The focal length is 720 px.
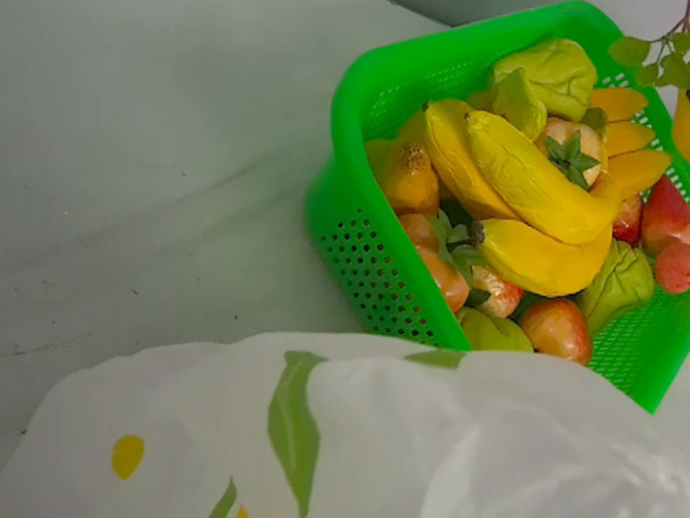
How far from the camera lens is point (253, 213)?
450 millimetres

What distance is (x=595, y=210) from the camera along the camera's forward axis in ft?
1.56

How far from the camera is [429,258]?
1.318 feet

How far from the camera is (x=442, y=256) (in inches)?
16.00

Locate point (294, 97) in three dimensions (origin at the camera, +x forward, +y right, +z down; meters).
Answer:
(0.499, -0.027, -0.099)

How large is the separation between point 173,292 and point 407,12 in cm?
30.6

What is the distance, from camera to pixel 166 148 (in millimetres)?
436

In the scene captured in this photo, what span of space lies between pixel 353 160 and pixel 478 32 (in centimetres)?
15.4

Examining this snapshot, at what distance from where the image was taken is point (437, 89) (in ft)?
1.54

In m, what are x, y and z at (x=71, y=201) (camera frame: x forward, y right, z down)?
(0.399, -0.120, -0.027)

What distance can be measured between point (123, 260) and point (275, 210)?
90 mm

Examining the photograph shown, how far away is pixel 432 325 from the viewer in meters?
0.37

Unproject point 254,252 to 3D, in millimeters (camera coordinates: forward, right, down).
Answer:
(443, -44, -5)

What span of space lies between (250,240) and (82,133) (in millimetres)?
94

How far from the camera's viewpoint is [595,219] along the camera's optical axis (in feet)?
1.56

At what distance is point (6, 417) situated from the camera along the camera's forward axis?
355mm
